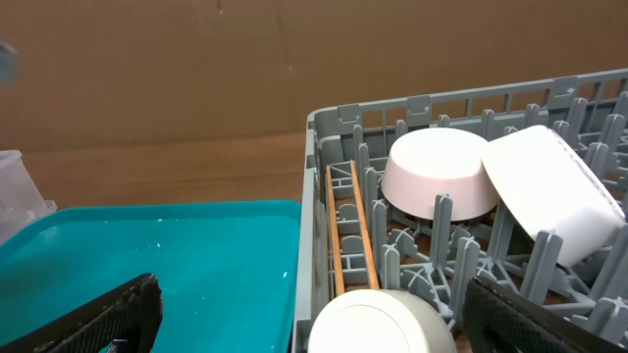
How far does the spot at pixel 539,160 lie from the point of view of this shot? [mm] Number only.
234

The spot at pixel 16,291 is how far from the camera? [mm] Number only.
357

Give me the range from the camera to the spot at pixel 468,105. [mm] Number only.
418

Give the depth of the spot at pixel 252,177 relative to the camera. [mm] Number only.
504

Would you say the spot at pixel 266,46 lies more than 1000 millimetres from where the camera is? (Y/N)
N

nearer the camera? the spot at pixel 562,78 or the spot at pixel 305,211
spot at pixel 305,211

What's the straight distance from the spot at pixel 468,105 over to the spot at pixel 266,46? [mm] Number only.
345

